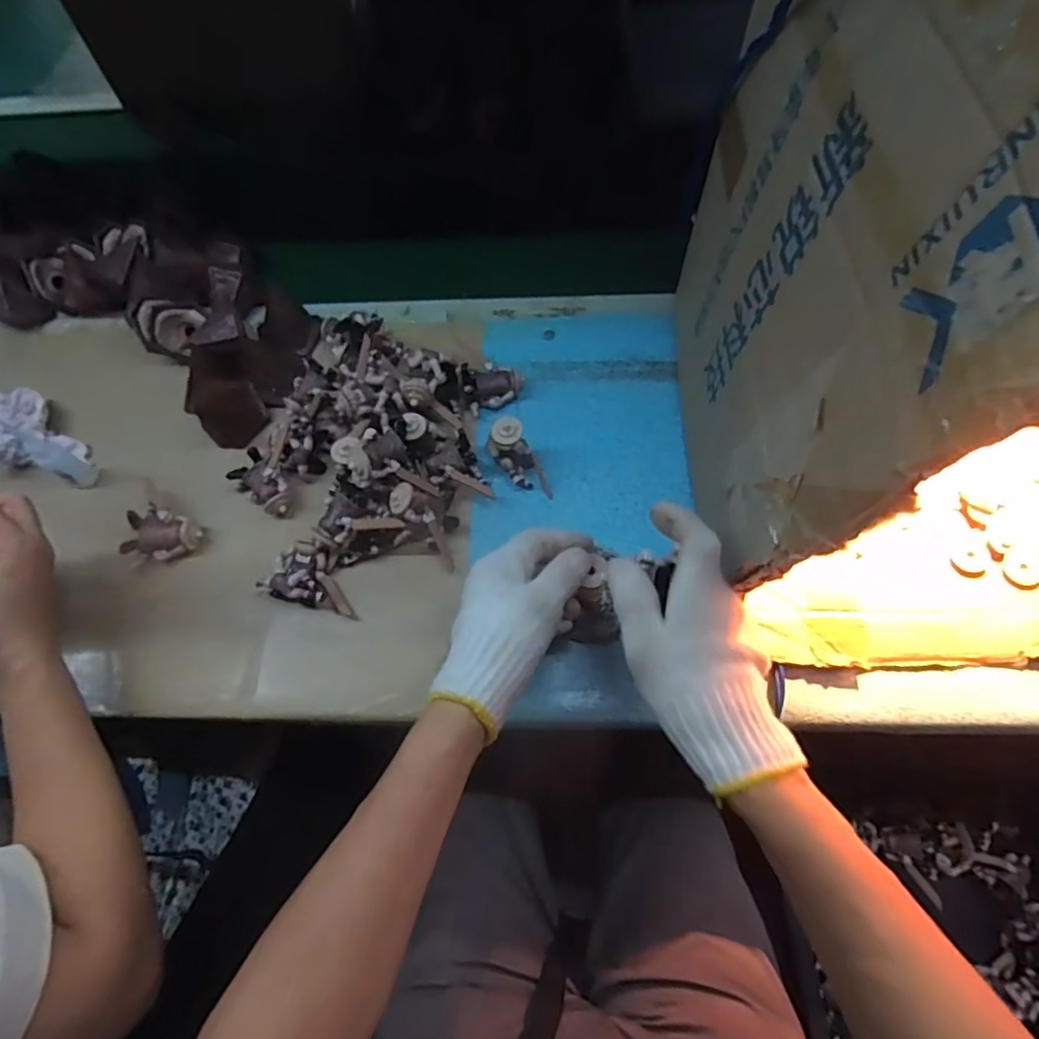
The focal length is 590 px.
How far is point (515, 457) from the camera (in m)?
0.510
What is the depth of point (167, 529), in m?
0.516
